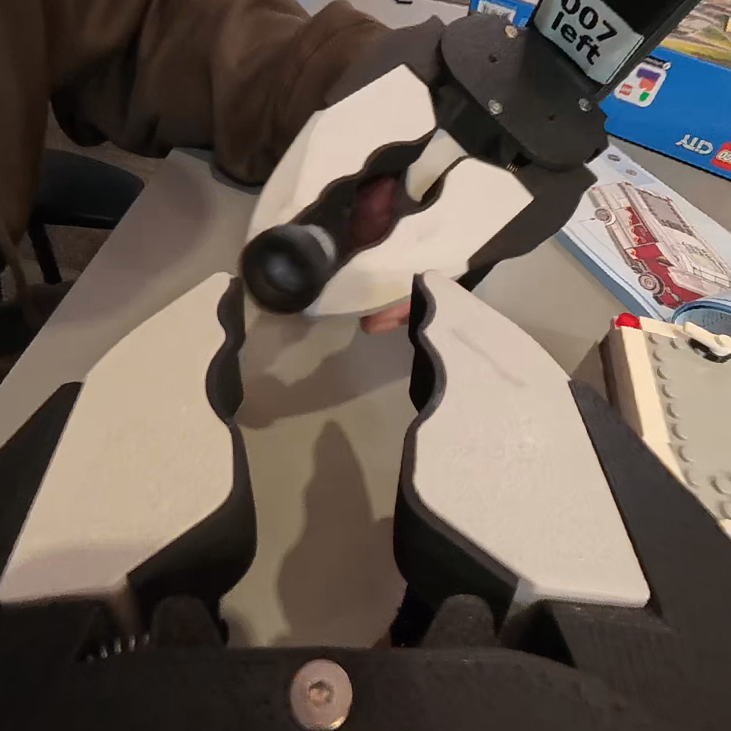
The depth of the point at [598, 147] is 0.207 m.
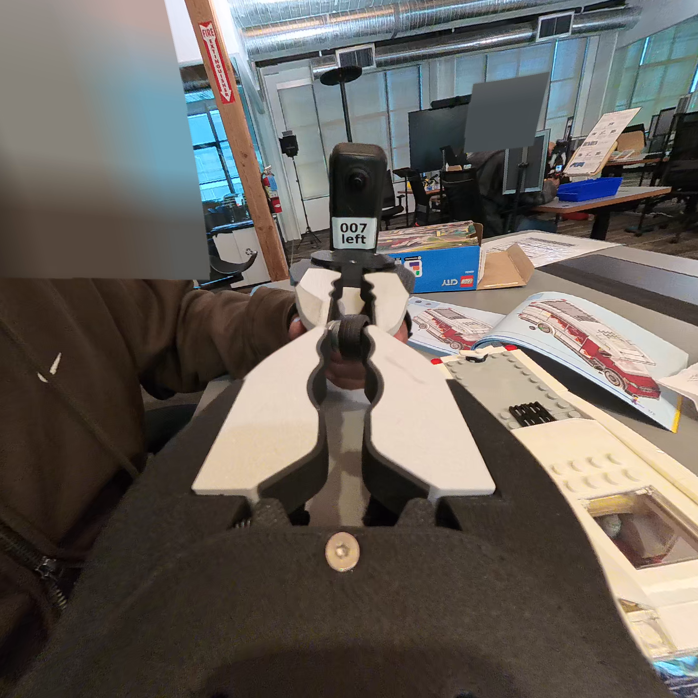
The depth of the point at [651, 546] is 0.120 m.
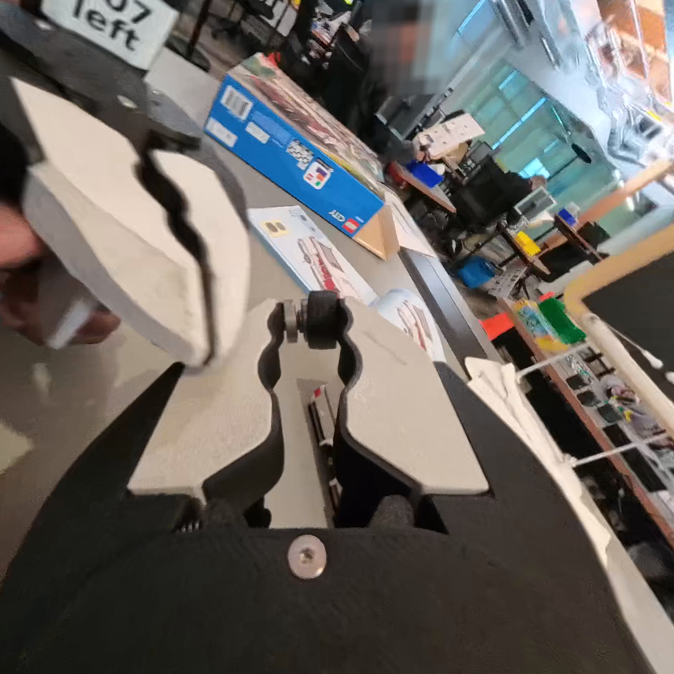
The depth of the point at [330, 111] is 2.208 m.
